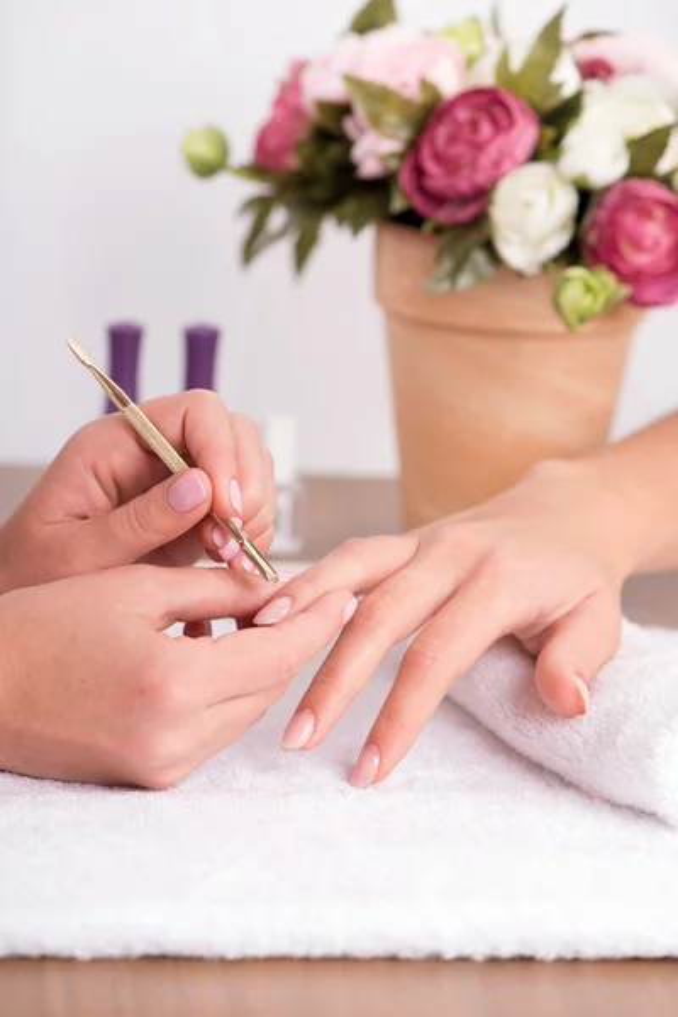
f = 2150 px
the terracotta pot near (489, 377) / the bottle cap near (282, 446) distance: 14 cm
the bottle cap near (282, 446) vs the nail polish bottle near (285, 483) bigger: The nail polish bottle
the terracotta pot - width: 13 cm
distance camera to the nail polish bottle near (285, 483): 107 cm
